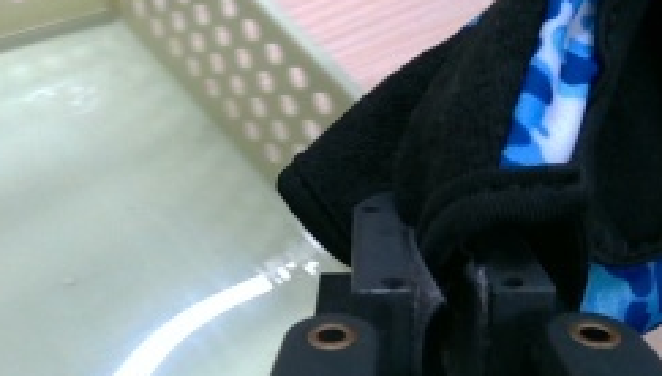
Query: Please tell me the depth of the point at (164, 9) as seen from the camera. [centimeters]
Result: That's 28.6 centimeters.
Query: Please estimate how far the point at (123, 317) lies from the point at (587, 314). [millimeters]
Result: Estimated: 198 millimeters.
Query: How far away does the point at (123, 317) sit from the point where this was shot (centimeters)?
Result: Roughly 23.1 centimeters from the viewpoint.
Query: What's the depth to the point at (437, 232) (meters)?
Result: Close to 0.085 meters.
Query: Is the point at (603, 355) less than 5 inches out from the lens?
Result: yes
